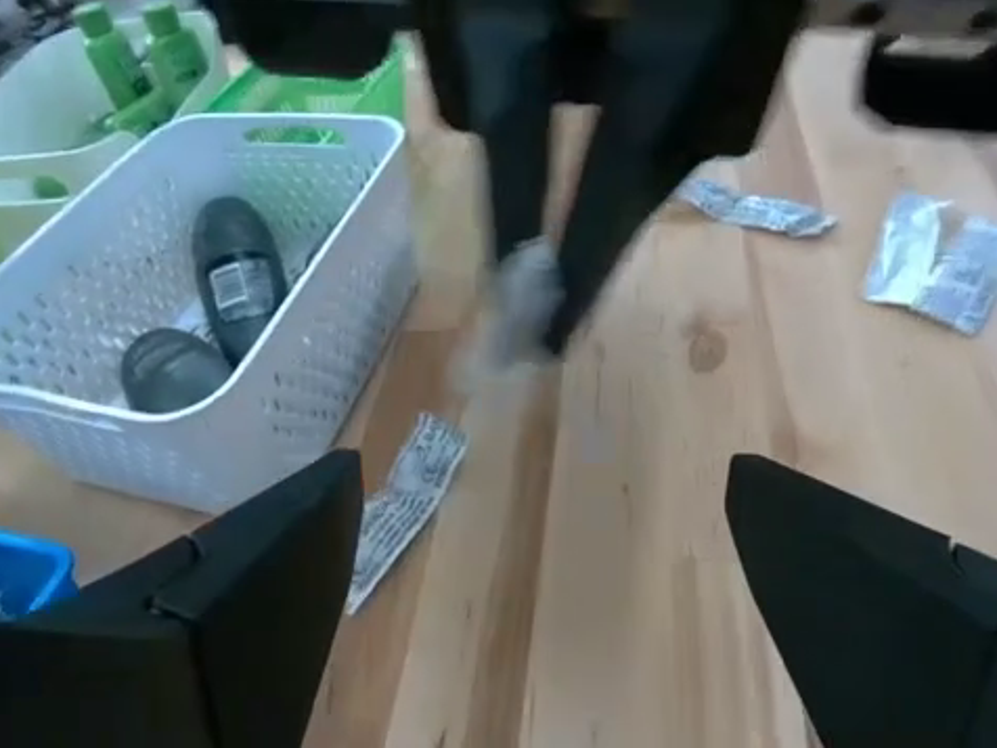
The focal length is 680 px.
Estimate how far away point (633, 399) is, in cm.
30.5
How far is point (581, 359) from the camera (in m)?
0.326
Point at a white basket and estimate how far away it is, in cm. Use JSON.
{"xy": [181, 267], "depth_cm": 38.1}
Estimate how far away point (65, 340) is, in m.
0.322
